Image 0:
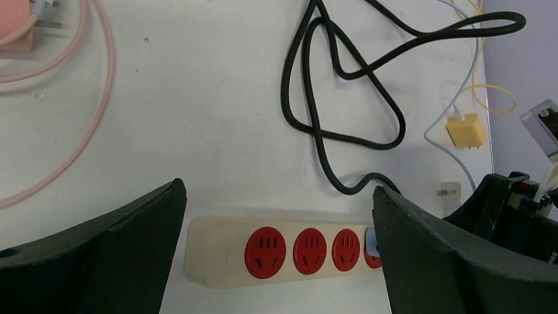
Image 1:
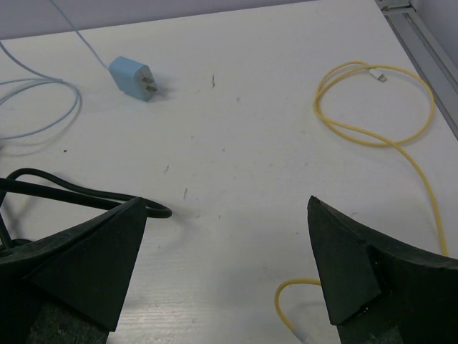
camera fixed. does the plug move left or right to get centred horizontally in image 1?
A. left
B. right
B. right
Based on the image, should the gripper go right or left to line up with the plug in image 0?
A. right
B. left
A. right
